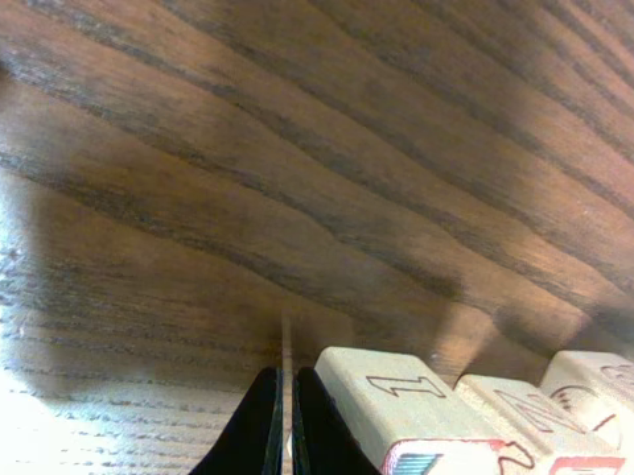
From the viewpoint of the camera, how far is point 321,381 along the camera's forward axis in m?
0.087

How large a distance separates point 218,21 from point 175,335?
0.059 metres

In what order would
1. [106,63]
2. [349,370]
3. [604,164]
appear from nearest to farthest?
[106,63]
[349,370]
[604,164]

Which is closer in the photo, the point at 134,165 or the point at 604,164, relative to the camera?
the point at 134,165

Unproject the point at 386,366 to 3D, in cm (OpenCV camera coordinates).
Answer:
(1.6, 2.9, 9.9)

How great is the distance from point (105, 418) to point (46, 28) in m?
0.073

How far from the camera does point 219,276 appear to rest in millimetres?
84

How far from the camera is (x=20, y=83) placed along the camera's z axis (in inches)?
2.40

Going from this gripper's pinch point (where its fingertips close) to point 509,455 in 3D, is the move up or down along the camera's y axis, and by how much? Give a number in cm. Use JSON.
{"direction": "down", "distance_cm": 1.7}

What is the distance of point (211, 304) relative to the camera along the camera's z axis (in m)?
0.086

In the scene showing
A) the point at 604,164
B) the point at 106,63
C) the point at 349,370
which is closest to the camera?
the point at 106,63

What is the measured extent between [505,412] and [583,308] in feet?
0.159

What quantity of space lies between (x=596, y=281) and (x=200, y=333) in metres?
0.117

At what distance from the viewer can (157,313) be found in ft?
0.268

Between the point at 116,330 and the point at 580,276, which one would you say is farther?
the point at 580,276

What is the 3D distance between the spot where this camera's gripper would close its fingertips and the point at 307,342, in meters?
0.012

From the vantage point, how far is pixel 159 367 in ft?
0.281

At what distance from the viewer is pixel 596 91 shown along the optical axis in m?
0.108

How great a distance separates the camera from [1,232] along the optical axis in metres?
0.066

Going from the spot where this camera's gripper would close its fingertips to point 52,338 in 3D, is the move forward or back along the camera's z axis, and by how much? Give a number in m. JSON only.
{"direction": "back", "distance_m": 0.020}

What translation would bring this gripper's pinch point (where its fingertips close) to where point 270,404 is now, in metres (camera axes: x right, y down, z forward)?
(0.000, -0.005, -0.020)

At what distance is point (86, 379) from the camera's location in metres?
0.080

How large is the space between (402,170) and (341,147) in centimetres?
1.6

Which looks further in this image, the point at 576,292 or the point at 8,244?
the point at 576,292

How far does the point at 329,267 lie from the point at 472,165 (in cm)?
4.0

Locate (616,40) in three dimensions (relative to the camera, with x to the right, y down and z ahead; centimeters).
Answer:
(7.0, -4.6, 10.5)

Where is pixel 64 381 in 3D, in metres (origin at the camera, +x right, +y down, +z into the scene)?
(-0.049, 0.028, 0.078)
